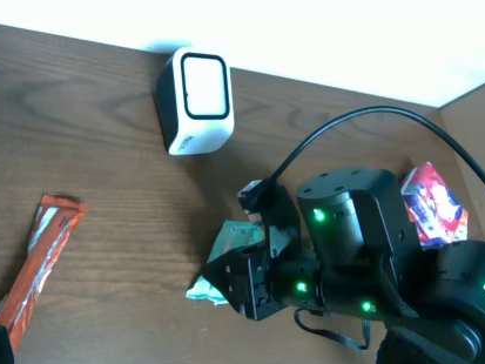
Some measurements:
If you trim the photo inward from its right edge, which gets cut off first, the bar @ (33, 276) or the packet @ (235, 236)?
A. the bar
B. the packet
B.
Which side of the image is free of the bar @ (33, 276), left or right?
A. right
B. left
A.
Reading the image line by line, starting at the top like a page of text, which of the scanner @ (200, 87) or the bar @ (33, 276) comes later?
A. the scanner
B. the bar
B.
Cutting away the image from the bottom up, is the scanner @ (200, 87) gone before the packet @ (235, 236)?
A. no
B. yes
A.
